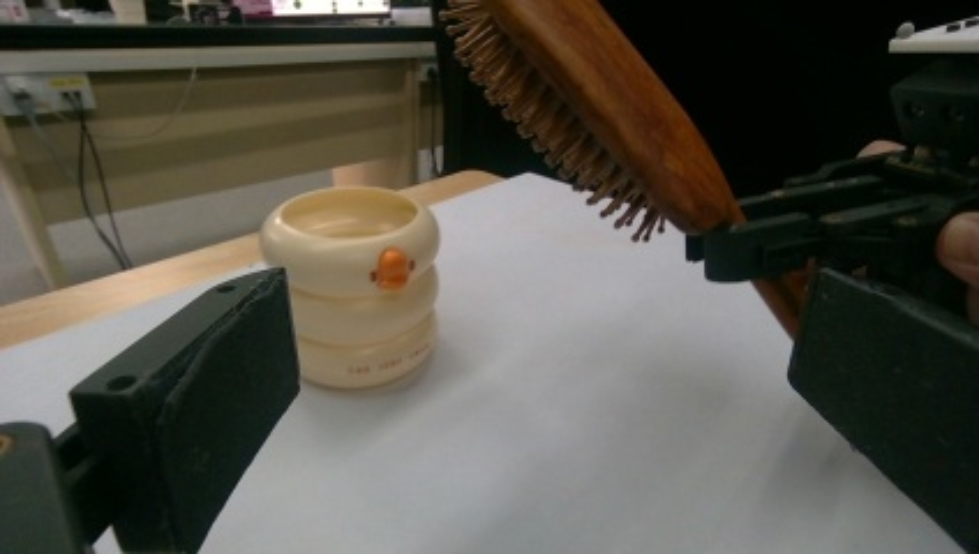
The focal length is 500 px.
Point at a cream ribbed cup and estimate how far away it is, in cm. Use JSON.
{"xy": [349, 285], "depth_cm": 26.0}
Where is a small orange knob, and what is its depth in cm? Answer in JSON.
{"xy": [393, 268], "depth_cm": 26.0}
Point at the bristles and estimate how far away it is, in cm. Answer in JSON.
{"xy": [543, 105], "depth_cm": 17.9}
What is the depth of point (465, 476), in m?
0.253
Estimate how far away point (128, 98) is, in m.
1.276
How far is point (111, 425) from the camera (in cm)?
5.6
